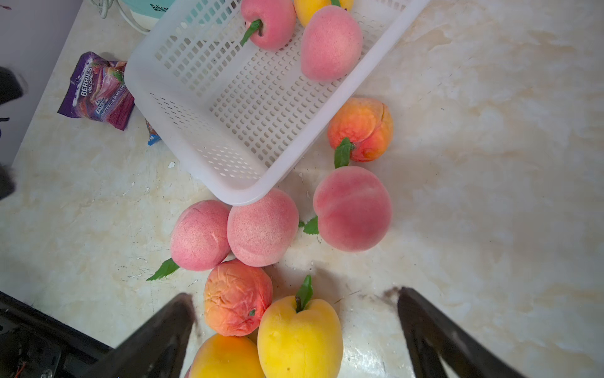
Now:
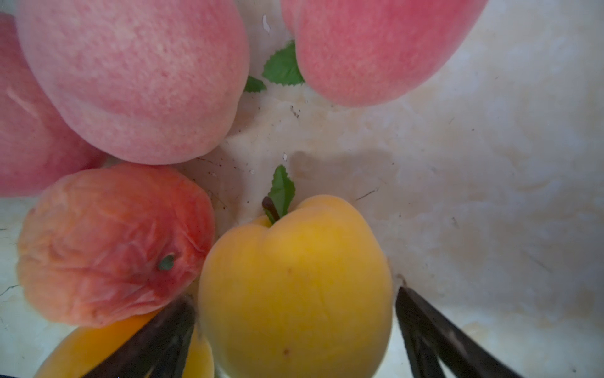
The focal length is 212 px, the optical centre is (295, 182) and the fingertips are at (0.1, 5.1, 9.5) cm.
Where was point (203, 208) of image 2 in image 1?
[269, 288]
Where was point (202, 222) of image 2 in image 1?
[268, 294]
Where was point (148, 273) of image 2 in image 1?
[246, 316]
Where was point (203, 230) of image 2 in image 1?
[268, 299]
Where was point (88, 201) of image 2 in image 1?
[232, 281]
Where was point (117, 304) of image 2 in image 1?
[234, 327]
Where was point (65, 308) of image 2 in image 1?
[220, 323]
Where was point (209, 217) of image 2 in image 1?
[271, 292]
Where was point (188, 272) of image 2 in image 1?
[259, 320]
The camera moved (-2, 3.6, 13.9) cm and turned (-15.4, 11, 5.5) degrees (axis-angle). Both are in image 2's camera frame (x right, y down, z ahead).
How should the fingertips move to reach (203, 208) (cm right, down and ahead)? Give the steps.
Match in image 1: (269, 288)
Lens distortion: small
With the camera's turn undone = (269, 288) rotated by (15.4, -11, -5.5) degrees = (238, 230)
Parallax in x = 238 - 203 = 35 px
Pixels from centre = 238 - 295 = -57 px
Depth = (focal length * move right - pixels from centre * move ahead) / parallax = (212 * (-2) - (-57) * 13.9) / 35 = (-424 - (-792.3)) / 35 = 368.3 / 35 = 10.5 cm
Right of the camera = (x - centre x) * depth / focal length = (203 - 295) * 10.5 / 212 = -4.6 cm
Down from the camera = (y - centre y) * depth / focal length = (208 - 182) * 10.5 / 212 = 1.3 cm
Offset = (right, down, depth) - fingertips = (-4.6, 1.3, 10.5) - (0.1, 5.1, 9.5) = (-4.7, -3.8, 1.0) cm
Between the fingers? no
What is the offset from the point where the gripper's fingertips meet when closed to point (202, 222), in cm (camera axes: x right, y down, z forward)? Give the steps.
Match in image 1: (268, 294)
Lens distortion: small
With the camera's turn undone = (268, 294) rotated by (15.4, -11, -5.5) degrees = (238, 235)
Parallax in x = 238 - 202 = 36 px
Pixels from centre = 238 - 295 = -57 px
Depth = (focal length * move right - pixels from centre * move ahead) / parallax = (212 * (-2) - (-57) * 13.9) / 36 = (-424 - (-792.3)) / 36 = 368.3 / 36 = 10.2 cm
Right of the camera = (x - centre x) * depth / focal length = (202 - 295) * 10.2 / 212 = -4.5 cm
Down from the camera = (y - centre y) * depth / focal length = (222 - 182) * 10.2 / 212 = 1.9 cm
Offset = (right, down, depth) - fingertips = (-4.5, 1.9, 10.2) - (0.1, 5.1, 9.5) = (-4.6, -3.2, 0.7) cm
Between the fingers? no
